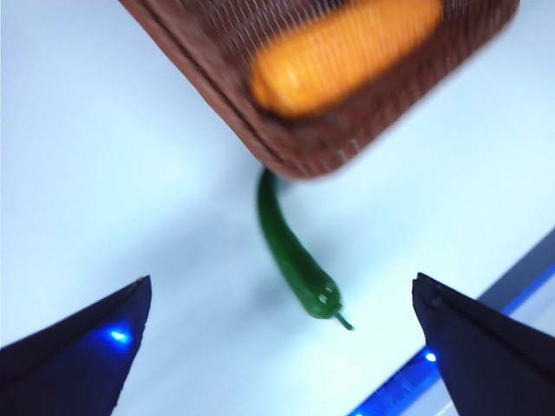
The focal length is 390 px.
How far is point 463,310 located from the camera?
0.281 feet

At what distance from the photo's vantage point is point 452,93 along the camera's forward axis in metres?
0.361

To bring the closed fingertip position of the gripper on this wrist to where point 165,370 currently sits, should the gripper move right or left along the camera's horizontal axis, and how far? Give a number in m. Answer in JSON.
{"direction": "left", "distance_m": 0.027}

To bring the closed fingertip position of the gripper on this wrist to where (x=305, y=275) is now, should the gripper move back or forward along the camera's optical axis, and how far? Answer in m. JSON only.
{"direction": "forward", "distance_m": 0.165}

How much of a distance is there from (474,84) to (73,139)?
0.369m

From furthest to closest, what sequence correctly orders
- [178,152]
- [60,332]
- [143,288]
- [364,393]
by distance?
[178,152]
[364,393]
[143,288]
[60,332]

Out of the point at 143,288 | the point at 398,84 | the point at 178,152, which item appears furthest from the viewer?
the point at 178,152

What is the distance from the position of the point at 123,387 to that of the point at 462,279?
31.3cm

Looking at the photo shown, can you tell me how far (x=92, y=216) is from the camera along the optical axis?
0.341 metres

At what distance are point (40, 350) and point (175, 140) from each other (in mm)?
302

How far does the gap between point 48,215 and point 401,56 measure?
1.041ft

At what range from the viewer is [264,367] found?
0.315m

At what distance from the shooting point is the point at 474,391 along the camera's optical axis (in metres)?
0.064

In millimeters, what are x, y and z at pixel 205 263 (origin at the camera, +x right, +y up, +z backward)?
(-65, -46, -330)

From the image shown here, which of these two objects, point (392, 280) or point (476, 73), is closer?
point (392, 280)

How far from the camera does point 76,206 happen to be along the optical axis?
34.3 cm

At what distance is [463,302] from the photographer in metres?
0.088

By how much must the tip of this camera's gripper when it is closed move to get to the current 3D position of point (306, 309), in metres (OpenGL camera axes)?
(0.016, -0.045, -0.168)

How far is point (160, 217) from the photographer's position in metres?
0.338

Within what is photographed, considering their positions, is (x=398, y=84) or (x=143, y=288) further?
(x=398, y=84)

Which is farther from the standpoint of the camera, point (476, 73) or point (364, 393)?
point (476, 73)

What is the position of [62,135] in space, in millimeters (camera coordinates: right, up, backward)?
(-201, 66, -359)

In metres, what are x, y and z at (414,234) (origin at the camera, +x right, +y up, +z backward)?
(0.110, -0.022, -0.335)

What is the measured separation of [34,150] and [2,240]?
8.4 centimetres

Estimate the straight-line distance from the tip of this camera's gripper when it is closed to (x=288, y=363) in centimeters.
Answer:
21.4

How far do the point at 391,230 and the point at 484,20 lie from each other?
17.4 cm

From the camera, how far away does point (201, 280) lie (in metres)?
0.327
